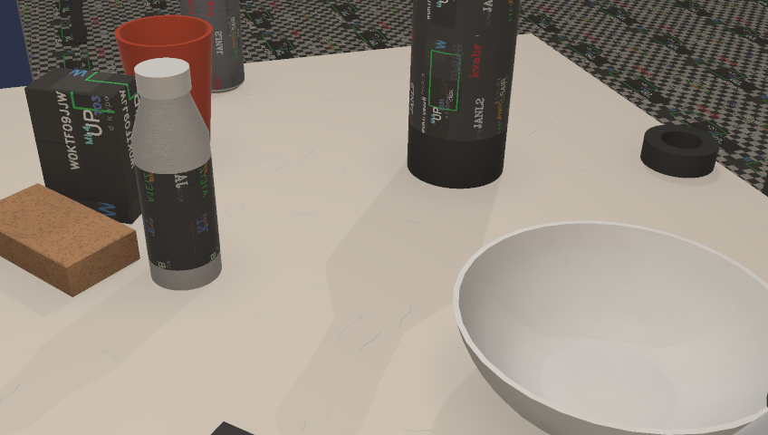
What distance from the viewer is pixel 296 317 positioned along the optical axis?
0.509m

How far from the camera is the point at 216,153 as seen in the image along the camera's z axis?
68.9cm

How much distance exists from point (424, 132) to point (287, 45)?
2.780 metres

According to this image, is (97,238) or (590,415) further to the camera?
(97,238)

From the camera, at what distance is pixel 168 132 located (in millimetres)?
479

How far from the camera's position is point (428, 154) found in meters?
0.641

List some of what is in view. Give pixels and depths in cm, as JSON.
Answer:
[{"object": "bowl", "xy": [616, 330], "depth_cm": 49.4}]

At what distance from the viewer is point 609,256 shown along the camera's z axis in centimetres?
50.4

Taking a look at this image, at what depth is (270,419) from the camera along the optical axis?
43.8 cm

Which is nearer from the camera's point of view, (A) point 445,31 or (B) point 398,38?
(A) point 445,31

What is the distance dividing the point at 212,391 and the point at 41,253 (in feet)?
0.502

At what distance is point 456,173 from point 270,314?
19.9cm

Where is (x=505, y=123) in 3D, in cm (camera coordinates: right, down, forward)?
(9.1, -7.0, 64.3)

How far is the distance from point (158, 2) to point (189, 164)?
11.484ft

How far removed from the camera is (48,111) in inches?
22.08

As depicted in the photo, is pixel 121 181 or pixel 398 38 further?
pixel 398 38

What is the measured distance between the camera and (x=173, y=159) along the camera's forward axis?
1.588 feet

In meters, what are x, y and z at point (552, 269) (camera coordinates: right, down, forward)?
(0.098, 0.030, 0.502)
